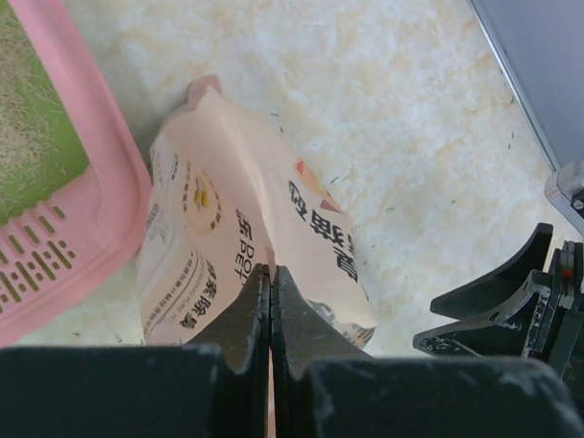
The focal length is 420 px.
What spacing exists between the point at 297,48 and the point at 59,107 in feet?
0.849

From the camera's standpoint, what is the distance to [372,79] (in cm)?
51.0

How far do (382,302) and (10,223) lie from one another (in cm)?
39.8

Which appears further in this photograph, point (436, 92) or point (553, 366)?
point (436, 92)

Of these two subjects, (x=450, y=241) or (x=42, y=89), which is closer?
(x=42, y=89)

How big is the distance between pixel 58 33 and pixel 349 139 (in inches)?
12.36

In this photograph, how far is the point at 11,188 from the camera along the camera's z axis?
354 millimetres

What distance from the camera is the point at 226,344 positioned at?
0.081 meters

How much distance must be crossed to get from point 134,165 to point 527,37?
0.583 metres

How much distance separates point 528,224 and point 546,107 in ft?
0.596

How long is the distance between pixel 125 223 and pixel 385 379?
0.313 meters

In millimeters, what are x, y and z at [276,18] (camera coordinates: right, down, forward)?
(-18, -223, 462)

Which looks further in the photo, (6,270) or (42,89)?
(42,89)

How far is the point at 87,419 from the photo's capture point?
0.030 meters

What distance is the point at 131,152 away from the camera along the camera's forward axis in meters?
0.333

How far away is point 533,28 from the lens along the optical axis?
0.596 meters

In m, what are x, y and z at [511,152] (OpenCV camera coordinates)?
(0.308, -0.094, 0.597)

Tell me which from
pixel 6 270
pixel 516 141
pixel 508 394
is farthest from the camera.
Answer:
pixel 516 141

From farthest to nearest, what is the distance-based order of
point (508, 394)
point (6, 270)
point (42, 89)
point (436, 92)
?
point (436, 92) > point (42, 89) > point (6, 270) > point (508, 394)

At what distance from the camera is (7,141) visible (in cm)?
35.5

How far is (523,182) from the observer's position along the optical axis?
1.990ft

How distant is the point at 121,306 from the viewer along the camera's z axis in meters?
0.395

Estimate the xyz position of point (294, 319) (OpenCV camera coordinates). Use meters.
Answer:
(0.000, 0.023, 0.095)
